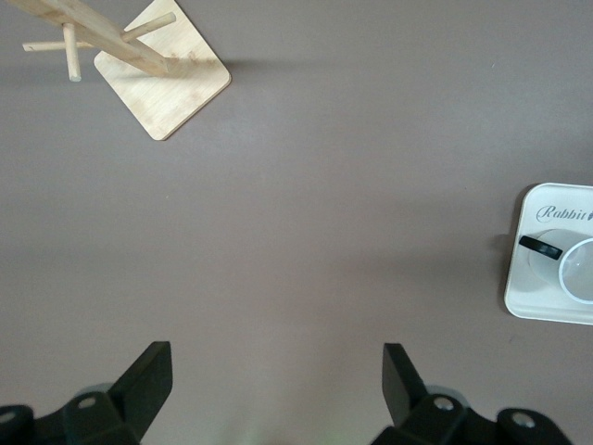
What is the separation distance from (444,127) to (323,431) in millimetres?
570

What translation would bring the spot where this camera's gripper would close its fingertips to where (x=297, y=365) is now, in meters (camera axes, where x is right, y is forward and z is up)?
(0.008, 0.473, -0.185)

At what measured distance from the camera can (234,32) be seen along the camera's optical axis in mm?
546

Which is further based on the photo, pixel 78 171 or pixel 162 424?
pixel 162 424

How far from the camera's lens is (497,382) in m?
0.618

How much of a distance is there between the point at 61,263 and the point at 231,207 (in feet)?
1.071

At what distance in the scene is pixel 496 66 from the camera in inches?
20.84

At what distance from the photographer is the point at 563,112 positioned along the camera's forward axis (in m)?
0.534

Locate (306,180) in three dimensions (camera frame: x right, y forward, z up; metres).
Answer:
(0.011, 0.578, 0.074)

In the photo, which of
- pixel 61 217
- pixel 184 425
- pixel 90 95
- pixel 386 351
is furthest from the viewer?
pixel 184 425

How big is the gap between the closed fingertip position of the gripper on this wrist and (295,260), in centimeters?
43.9

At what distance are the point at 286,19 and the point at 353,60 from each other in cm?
11.8

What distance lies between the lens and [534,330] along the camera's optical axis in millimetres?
597

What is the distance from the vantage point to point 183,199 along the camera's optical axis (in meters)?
0.597

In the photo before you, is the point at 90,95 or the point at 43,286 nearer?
the point at 90,95

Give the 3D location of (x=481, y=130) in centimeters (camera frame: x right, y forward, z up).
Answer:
(27.9, 54.7, 14.7)

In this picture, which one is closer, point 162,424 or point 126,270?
point 126,270

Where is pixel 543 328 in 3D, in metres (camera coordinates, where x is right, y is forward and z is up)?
(0.408, 0.596, -0.171)

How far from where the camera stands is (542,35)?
518mm

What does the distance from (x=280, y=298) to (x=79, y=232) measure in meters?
0.368

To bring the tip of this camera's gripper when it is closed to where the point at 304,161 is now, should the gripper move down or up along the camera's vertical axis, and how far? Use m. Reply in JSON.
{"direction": "up", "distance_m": 0.165}

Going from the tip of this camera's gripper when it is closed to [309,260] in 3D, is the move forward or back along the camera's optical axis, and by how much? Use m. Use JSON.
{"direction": "forward", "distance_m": 0.437}

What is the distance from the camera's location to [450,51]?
530 millimetres

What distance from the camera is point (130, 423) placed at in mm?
115

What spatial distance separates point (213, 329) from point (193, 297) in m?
0.069

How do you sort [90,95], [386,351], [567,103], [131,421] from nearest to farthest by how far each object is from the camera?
[131,421], [386,351], [567,103], [90,95]

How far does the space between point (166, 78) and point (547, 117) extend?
0.585m
